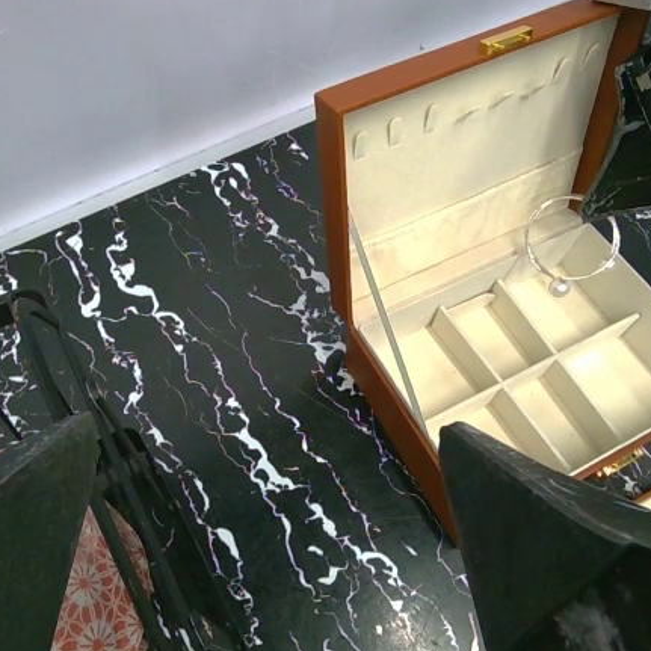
- After a horizontal flip of the image, would the marble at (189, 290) sit on the right side of the gold clasp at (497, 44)?
[A] no
[B] yes
- [B] yes
- If the robot's rightward approach in the camera view was meant to end in line with the gold clasp, which error did it make, stopped short or overshot?
[A] overshot
[B] stopped short
- [B] stopped short
- Suppose we store range-from-camera for the gold clasp and the marble. Which gets the minimum of the two ranges, the marble or the gold clasp?
[A] the marble
[B] the gold clasp
- [B] the gold clasp
- Suppose the picture is rotated 270 degrees clockwise. Is the brown box at (444, 144) then in the top or bottom half?
[A] bottom
[B] top
- [B] top
- If you stood where the camera is, facing the same way, which way, right or left, would you turn your head to look straight at the marble?
[A] left
[B] right
- [A] left
- To stretch a string straight from the camera to one object, which needs the longer string, the marble or the gold clasp?
[A] the gold clasp
[B] the marble
- [B] the marble
